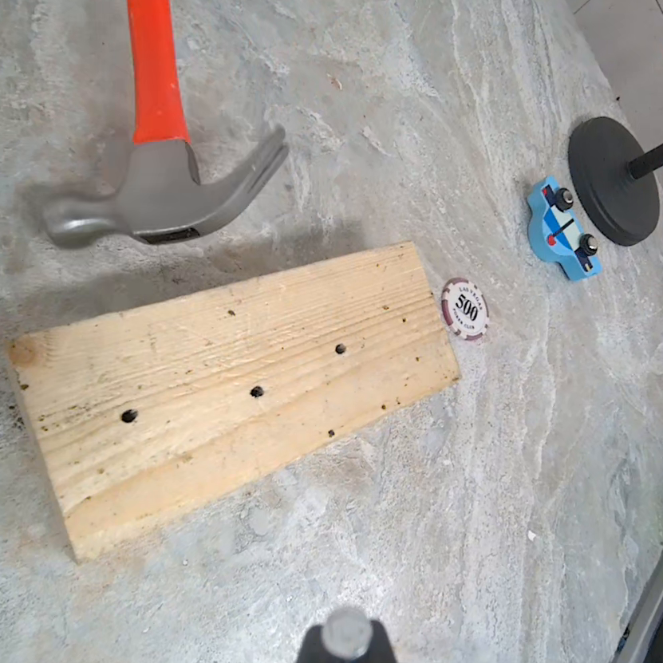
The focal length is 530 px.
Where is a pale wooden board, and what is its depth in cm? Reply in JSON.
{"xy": [175, 359], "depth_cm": 21.0}
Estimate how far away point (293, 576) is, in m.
0.255
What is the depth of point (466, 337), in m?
0.347
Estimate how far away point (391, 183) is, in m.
0.344
